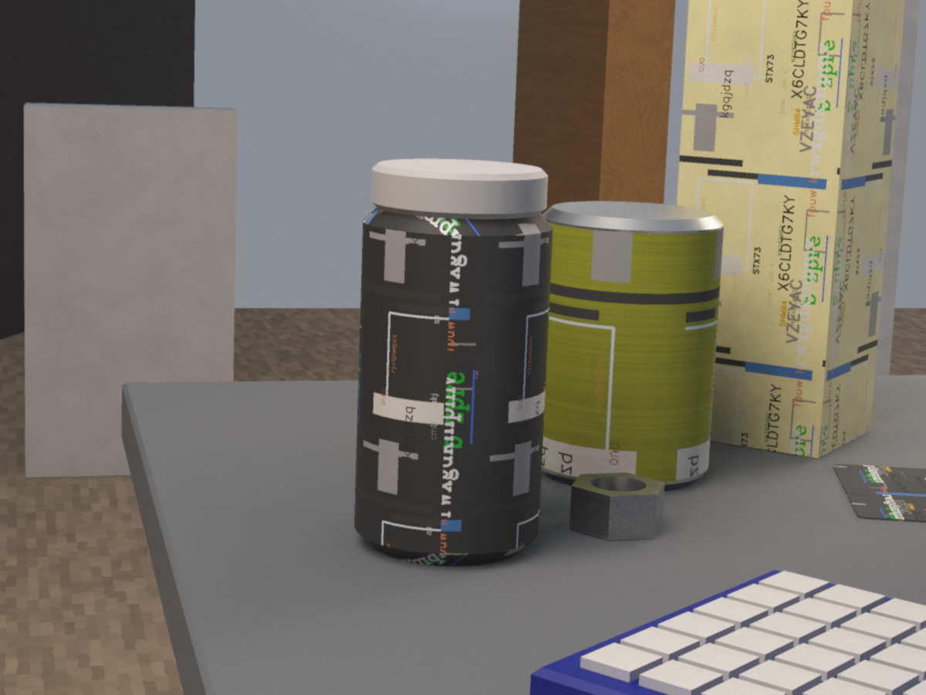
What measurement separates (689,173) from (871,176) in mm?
81

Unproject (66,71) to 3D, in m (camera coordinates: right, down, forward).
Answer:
(-1.014, -0.706, 4.711)

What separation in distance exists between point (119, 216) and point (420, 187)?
103.60 inches

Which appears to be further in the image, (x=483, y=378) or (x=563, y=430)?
(x=563, y=430)

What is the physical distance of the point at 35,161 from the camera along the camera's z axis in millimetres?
3119

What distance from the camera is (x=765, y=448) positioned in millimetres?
817

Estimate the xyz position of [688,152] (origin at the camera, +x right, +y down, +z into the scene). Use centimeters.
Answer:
(10.0, -8.6, 81.7)

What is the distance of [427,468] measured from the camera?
0.619 m

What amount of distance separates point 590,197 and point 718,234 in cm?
306.0

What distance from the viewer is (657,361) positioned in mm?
725

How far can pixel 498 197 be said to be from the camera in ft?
1.992

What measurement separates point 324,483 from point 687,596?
0.182 meters

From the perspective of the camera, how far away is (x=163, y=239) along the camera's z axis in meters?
3.193

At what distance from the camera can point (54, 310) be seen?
317.2cm

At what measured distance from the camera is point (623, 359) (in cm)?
72.3

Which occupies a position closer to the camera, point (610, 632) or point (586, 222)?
point (610, 632)

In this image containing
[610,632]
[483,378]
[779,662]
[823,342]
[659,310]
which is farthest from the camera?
[823,342]

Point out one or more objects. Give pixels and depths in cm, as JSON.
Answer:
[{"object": "jar", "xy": [452, 360], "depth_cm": 61.2}, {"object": "nut", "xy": [616, 506], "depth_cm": 66.6}]
